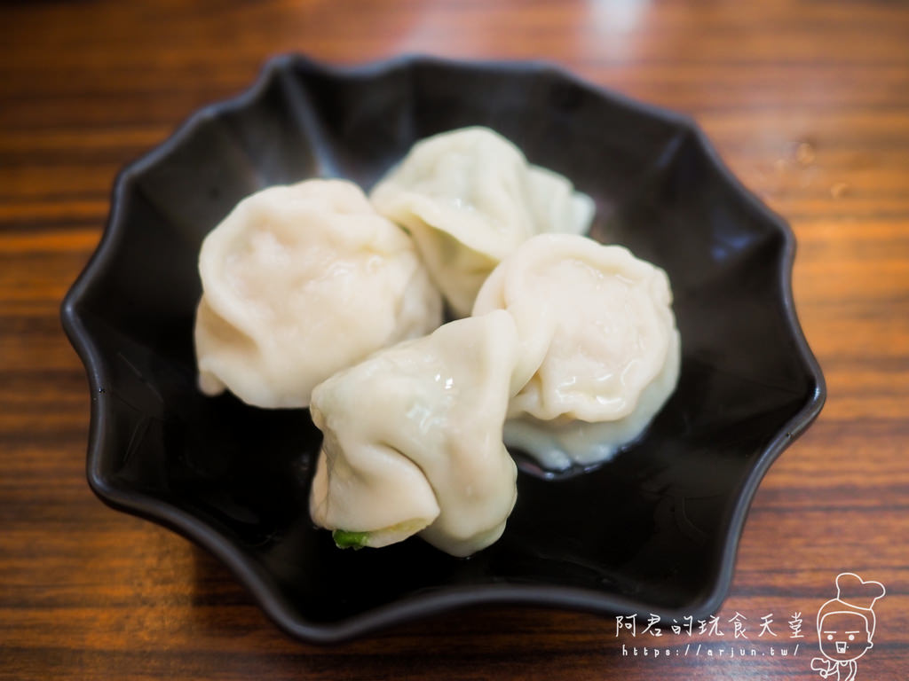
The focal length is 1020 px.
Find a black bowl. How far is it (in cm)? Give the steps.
Pixel: (270, 454)
Edge pixels: (63, 317), (821, 383)
Size in the image = √((821 − 63)² + (383 − 317)²) = 761 px
Actual size ≈ 15.1 cm
Depth = focal length × actual size / size in the image = 1020 × 15.1 / 761 = 20.2 cm
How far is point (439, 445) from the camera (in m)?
0.179
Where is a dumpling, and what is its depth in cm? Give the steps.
Pixel: (304, 293)
Edge pixels: (196, 354), (406, 234)
Size in the image = √((406 − 196)² + (354 − 234)²) = 242 px
Actual size ≈ 4.8 cm
Depth = focal length × actual size / size in the image = 1020 × 4.8 / 242 = 20.2 cm
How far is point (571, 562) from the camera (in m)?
0.183
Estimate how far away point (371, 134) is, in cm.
25.3
